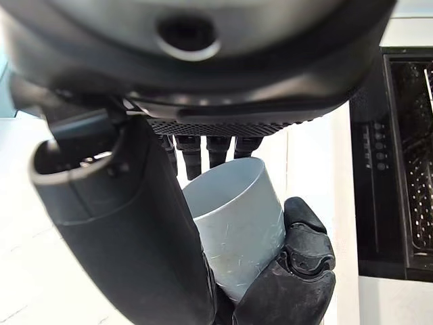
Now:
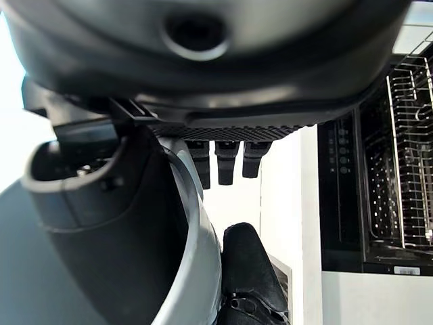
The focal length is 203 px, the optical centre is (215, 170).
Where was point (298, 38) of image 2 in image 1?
on the gripper
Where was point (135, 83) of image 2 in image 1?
on the gripper
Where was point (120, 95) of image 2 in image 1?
on the gripper
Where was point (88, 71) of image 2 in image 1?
on the gripper
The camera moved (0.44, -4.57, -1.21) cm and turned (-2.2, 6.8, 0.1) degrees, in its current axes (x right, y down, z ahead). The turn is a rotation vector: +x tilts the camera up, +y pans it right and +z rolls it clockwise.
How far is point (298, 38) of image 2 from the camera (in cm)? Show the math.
Same point in image 1: it moves with the camera, so can't triangulate
Depth by eye ≈ 4.2 cm
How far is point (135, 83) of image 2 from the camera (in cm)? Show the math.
Same point in image 1: it moves with the camera, so can't triangulate
Depth by eye ≈ 4.9 cm
